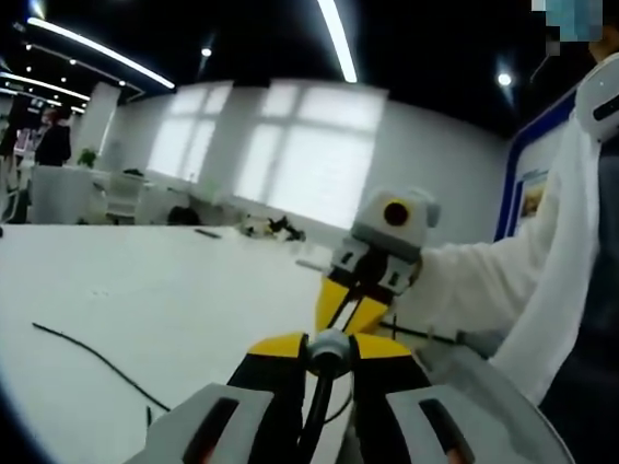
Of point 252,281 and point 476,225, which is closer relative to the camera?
point 252,281

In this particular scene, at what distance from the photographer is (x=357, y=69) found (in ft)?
7.061

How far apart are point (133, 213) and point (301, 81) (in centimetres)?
275.1

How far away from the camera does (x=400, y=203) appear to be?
0.211 meters

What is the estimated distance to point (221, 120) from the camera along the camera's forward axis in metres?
2.909

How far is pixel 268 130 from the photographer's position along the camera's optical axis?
2.700 m

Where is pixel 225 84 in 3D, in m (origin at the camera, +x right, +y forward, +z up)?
(-1.342, 2.901, 2.259)

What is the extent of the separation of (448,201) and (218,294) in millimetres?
2340

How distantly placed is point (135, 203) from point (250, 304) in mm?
2731

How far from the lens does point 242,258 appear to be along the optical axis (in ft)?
3.607

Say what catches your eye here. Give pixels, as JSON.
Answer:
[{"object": "cable gland", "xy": [330, 350]}]

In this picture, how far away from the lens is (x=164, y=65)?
8.908ft

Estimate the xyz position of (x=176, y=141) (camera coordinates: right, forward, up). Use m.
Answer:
(-2.224, 3.172, 1.469)

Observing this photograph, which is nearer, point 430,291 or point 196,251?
point 430,291

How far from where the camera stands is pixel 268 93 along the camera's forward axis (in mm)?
2697

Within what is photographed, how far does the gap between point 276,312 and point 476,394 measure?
1.942ft

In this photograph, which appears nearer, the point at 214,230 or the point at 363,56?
the point at 214,230

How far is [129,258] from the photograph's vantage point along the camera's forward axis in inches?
24.73
